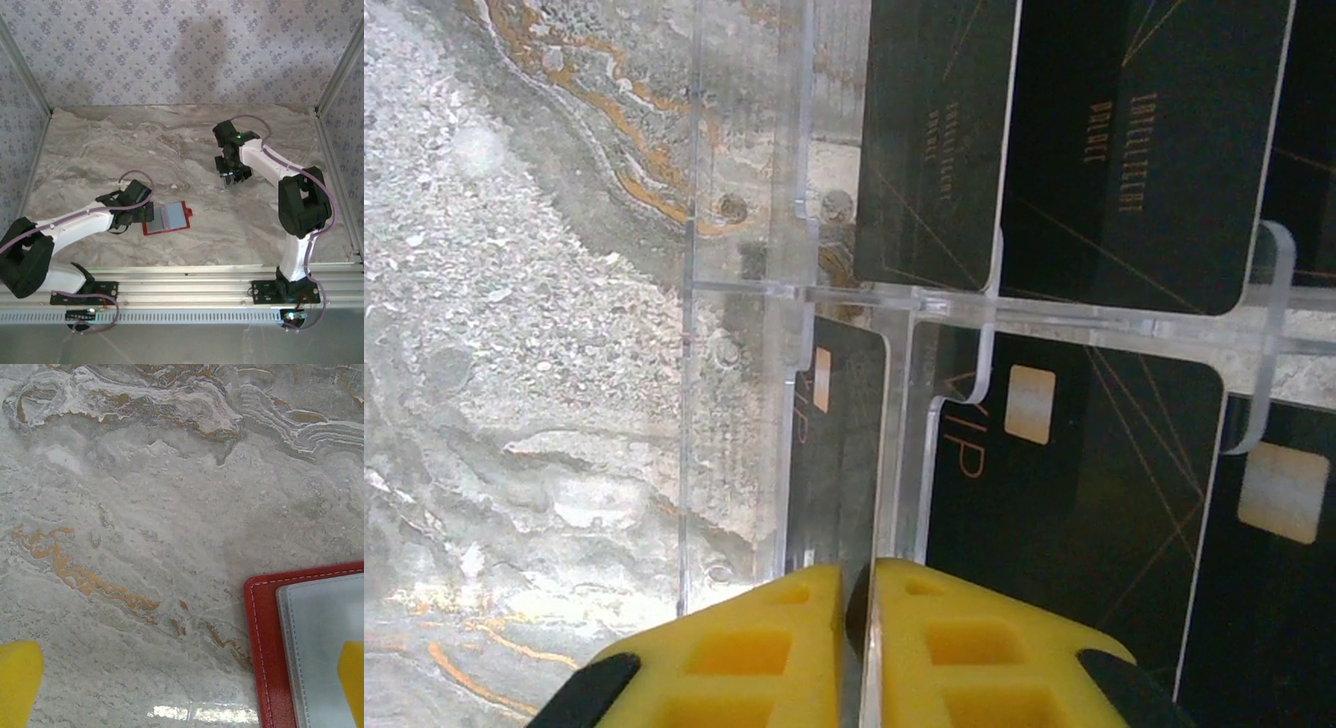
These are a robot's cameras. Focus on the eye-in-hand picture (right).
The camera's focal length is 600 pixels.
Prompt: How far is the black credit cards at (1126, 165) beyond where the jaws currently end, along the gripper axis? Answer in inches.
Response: 0.5

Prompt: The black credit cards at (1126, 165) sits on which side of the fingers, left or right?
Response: right

